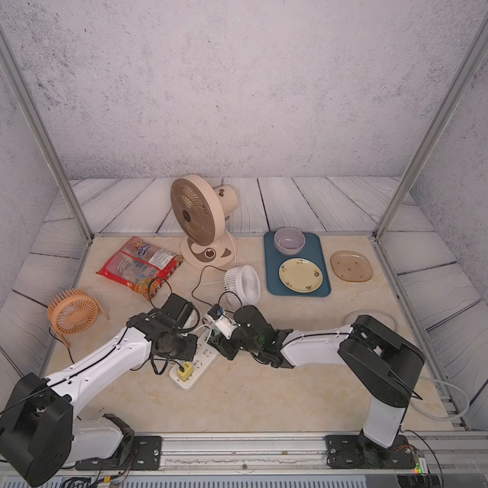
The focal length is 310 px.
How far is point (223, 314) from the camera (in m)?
0.792
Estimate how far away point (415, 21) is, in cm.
74.8
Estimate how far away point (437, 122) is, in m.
0.905
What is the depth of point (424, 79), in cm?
84.4
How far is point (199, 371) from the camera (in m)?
0.854
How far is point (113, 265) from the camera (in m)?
1.087
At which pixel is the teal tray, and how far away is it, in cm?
(312, 249), 116.4 cm
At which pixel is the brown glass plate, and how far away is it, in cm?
(351, 266), 112.7 cm
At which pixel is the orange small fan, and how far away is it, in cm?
(71, 310), 88.9 cm
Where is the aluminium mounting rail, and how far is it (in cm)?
(460, 460), 73.3 cm
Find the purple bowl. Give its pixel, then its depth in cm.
(289, 240), 116.5 cm
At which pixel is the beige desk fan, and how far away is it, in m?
(200, 210), 0.935 m
